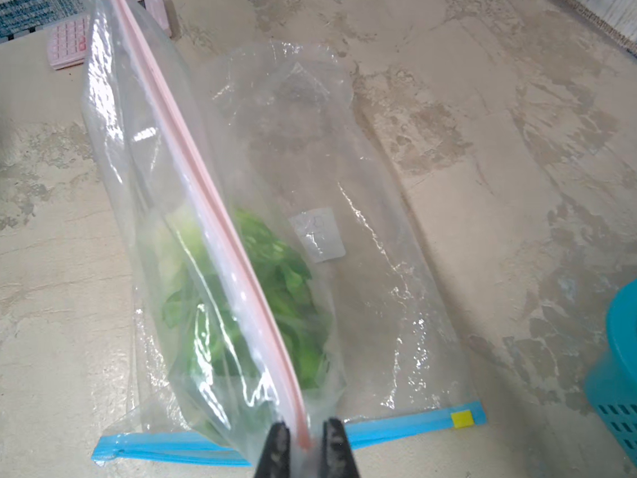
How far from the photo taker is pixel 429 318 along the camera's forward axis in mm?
312

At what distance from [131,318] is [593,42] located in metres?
0.57

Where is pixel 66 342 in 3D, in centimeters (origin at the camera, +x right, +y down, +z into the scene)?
(-21.0, 8.0, 30.8)

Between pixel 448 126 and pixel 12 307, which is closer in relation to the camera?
pixel 12 307

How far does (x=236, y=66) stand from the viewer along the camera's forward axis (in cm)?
44.9

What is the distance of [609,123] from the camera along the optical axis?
15.81 inches

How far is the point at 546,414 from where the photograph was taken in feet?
0.92

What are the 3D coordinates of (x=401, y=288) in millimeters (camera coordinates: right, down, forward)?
(69, 39, 324)

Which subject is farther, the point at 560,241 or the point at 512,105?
the point at 512,105

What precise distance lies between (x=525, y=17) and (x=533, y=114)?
154mm

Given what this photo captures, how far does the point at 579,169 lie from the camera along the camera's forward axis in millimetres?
376

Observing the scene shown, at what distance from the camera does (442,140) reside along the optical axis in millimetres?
395

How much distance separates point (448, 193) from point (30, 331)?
15.28 inches

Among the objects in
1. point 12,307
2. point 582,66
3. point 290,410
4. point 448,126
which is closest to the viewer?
point 290,410

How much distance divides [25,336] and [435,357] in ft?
1.11

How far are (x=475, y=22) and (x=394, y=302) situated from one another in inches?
14.28

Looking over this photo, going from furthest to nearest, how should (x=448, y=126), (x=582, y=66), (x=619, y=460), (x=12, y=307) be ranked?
(x=582, y=66) > (x=448, y=126) > (x=12, y=307) > (x=619, y=460)

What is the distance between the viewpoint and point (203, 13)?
49.9cm

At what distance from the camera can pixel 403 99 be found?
1.384ft

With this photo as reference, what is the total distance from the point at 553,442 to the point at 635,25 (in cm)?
45.7

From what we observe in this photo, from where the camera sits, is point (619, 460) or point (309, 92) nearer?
point (619, 460)

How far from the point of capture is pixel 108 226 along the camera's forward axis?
0.35 metres

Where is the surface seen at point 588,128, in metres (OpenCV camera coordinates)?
(0.275, -0.105, 0.399)
